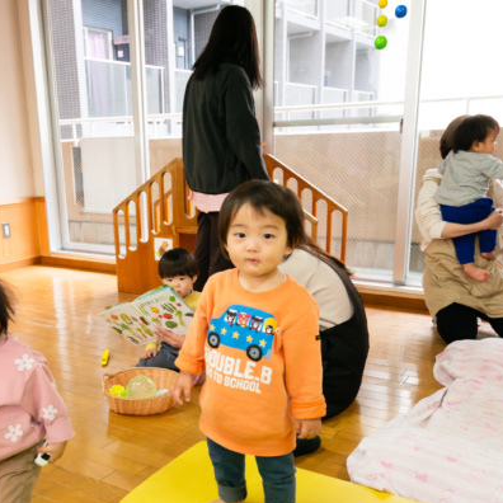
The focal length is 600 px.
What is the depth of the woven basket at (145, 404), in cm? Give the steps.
Endpoints: (103, 379), (176, 379)
Real size ~ 28.6 cm
Size in pixels = 176 - 103 = 73 px
Depth = focal length * real size / size in pixels = 600 * 28.6 / 73 = 235.1 cm
